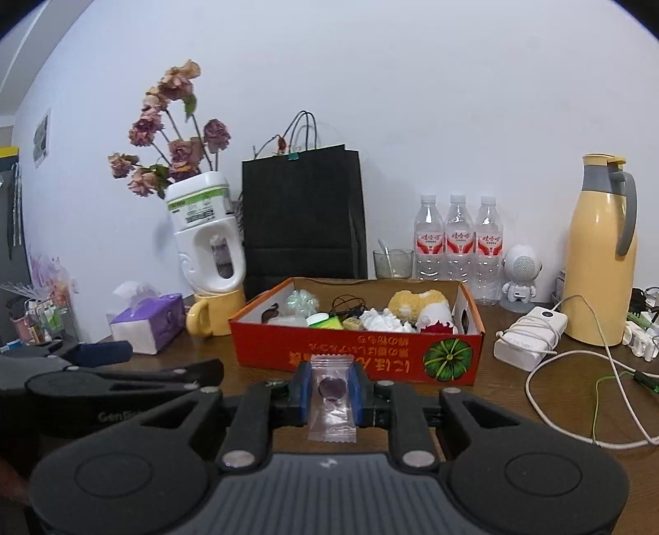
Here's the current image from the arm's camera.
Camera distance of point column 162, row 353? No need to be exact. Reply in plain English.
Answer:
Looks like 46 cm.
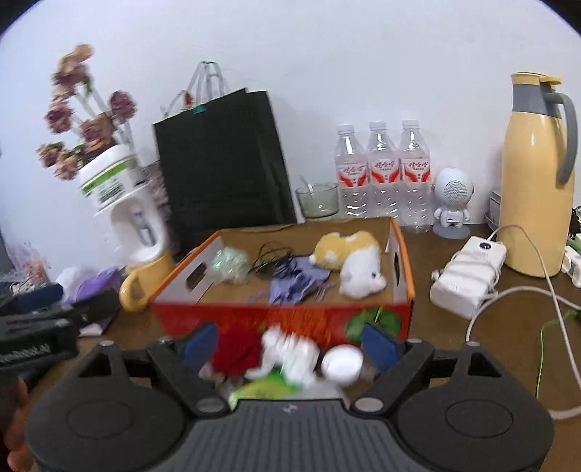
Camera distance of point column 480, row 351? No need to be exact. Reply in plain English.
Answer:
Looks like 7 cm.
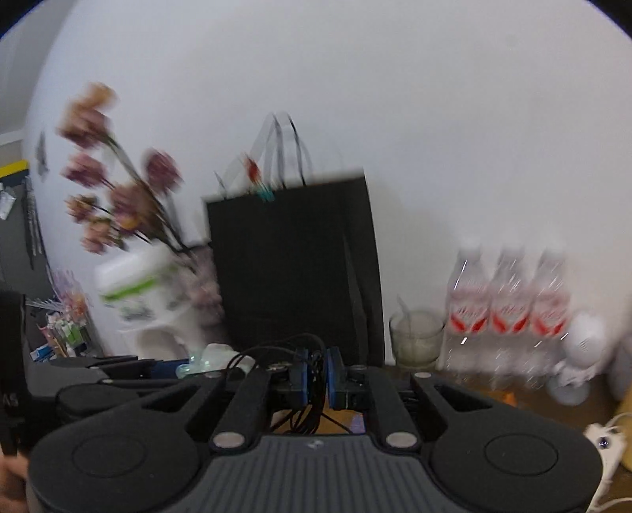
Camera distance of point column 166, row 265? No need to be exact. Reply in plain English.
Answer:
Looks like 33 cm.
